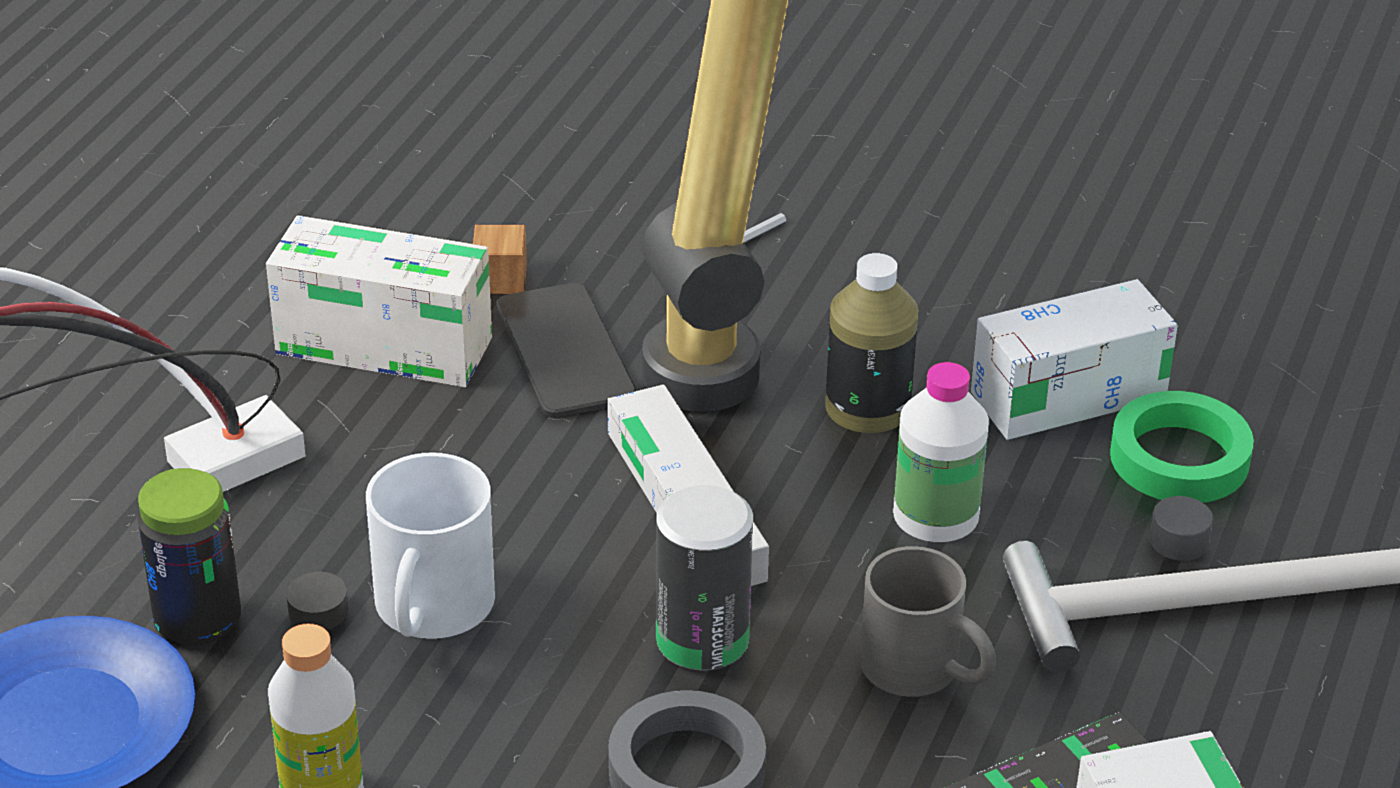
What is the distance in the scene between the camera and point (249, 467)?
206.4cm

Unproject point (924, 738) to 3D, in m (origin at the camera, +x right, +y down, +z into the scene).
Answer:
(0.154, 0.236, 1.873)

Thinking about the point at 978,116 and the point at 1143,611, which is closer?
the point at 1143,611

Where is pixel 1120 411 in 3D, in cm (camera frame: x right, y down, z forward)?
(32.5, 1.4, 211.4)

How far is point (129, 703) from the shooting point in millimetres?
1884

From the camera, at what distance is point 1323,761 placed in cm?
186.1

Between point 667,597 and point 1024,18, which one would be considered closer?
point 667,597

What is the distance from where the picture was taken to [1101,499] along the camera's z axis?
6.791 ft

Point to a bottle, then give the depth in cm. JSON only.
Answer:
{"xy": [314, 715], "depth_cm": 174.5}

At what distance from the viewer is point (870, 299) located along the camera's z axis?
206.8cm

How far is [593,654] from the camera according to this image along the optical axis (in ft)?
6.341

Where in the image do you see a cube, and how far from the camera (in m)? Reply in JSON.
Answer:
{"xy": [504, 256], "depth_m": 2.236}

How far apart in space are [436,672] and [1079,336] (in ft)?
1.854

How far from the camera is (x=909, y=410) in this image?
1991mm

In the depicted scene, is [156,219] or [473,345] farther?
[156,219]

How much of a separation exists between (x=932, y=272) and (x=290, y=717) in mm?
776

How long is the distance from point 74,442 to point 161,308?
176 mm

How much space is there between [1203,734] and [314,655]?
57.0 cm

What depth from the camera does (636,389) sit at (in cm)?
216.6
